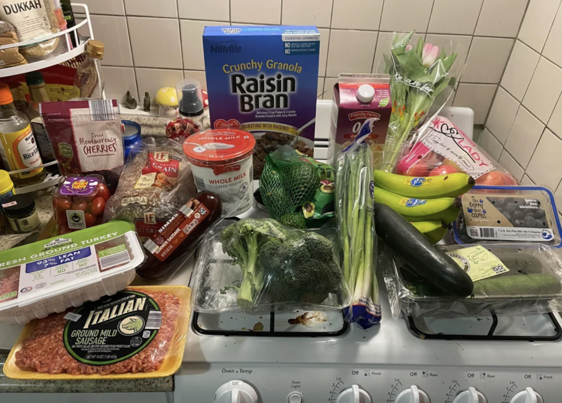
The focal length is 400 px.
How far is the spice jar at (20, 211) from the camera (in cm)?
76.1
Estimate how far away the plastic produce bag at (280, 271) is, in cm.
62.2
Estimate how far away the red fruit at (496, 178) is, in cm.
88.5
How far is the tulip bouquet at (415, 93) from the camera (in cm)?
98.5
